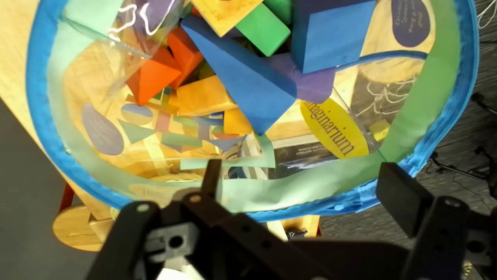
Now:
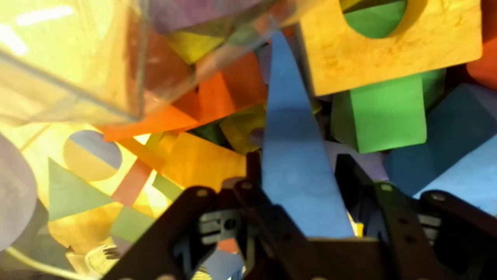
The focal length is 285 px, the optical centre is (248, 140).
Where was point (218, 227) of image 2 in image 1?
on the gripper
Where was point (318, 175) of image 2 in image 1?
[248, 73]
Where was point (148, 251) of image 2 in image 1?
on the gripper
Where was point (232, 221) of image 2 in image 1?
on the gripper
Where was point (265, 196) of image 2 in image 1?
on the gripper
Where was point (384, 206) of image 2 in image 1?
on the gripper
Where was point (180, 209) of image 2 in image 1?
on the gripper
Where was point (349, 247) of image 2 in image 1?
on the gripper
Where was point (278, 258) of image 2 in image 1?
on the gripper
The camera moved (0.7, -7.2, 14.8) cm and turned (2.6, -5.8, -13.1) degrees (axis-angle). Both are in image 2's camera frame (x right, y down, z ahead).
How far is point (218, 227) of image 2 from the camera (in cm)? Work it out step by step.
Match in image 1: it moves with the camera, so can't triangulate
Depth ≈ 11.4 cm
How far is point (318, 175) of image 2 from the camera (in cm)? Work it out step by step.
Match in image 1: (248, 73)
Lens distortion: small
Corrected for the turn = (248, 73) rotated by (-2.6, 5.8, 13.1) degrees = (290, 91)
Disparity in y = 91 - 175 = -84 px
Pixels from centre = 91 - 140 = -49 px
Depth = (focal length × move down - pixels from centre × move ahead) / disparity = (285 × (-7.2) - (-49) × 14.8) / (-84) = (-2052 - (-725.2)) / (-84) = -1326.8 / (-84) = 15.8 cm
